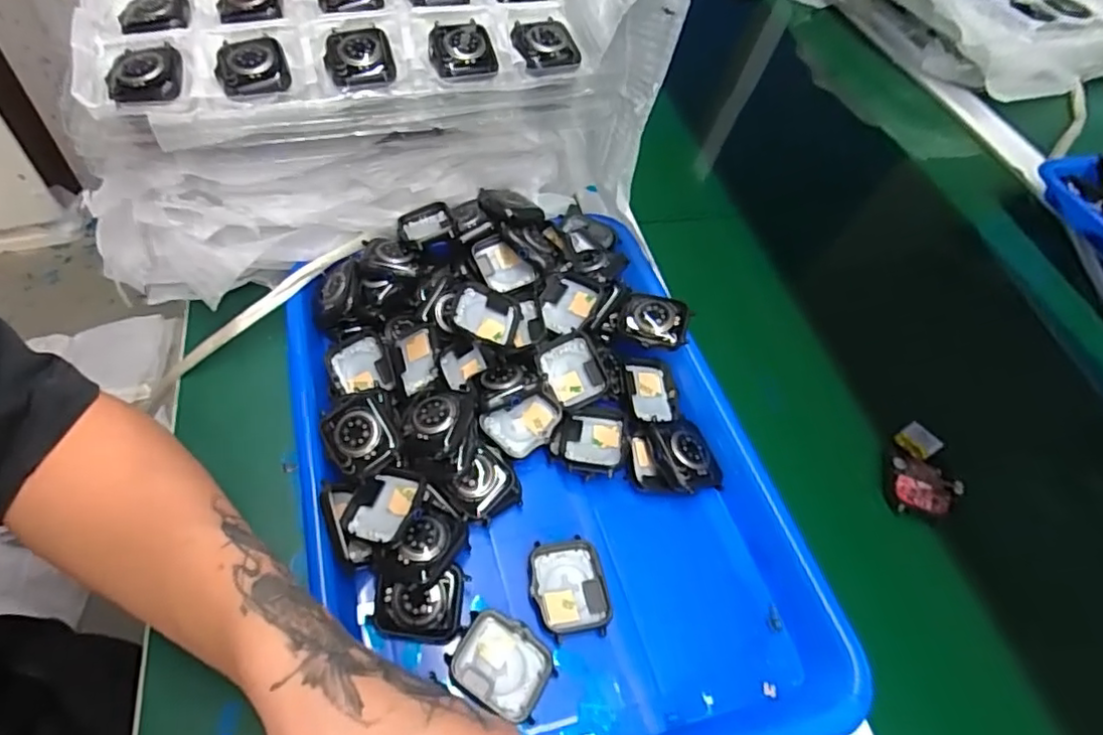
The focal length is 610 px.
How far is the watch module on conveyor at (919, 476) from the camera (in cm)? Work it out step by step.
Edges: (921, 424), (921, 517)
Physical size ≈ 5.7 cm
Apparent size = 517 − 424 = 93 px
Distance from the camera = focal length × physical size / apparent size = 610 × 5.7 / 93 = 37.4 cm
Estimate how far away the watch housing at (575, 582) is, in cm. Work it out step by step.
Edges: (570, 540), (570, 635)
Physical size ≈ 4.9 cm
Apparent size = 635 − 540 = 95 px
Distance from the camera = focal length × physical size / apparent size = 610 × 4.9 / 95 = 31.5 cm
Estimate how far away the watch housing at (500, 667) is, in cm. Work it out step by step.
Edges: (455, 643), (543, 693)
Physical size ≈ 4.9 cm
Apparent size = √((543 − 455)² + (693 − 643)²) = 101 px
Distance from the camera = focal length × physical size / apparent size = 610 × 4.9 / 101 = 29.6 cm
